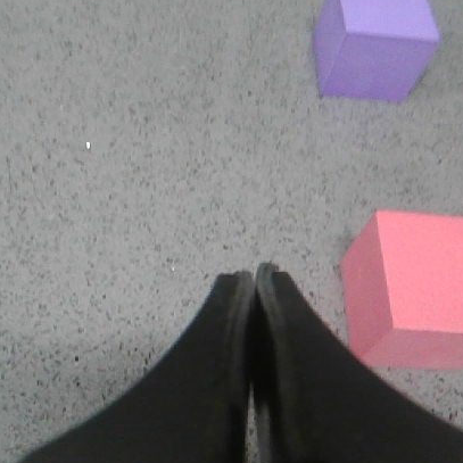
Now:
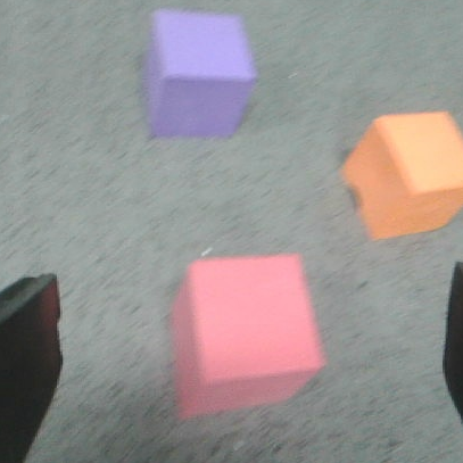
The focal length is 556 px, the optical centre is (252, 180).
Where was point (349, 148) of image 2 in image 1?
out of view
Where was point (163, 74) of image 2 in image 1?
[343, 29]
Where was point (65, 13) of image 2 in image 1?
out of view
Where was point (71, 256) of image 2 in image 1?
[244, 199]
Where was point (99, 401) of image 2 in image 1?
hidden
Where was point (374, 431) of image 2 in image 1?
out of view
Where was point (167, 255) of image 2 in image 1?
[337, 209]
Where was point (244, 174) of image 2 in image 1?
[415, 139]
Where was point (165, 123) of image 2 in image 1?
[339, 80]
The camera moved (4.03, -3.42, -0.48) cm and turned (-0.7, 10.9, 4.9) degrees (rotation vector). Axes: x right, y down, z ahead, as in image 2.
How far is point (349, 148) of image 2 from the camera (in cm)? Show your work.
Match in image 1: out of view, so can't triangulate
Depth ≈ 44.0 cm
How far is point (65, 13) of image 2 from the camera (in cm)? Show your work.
Match in image 1: out of view, so can't triangulate
Depth ≈ 44.2 cm
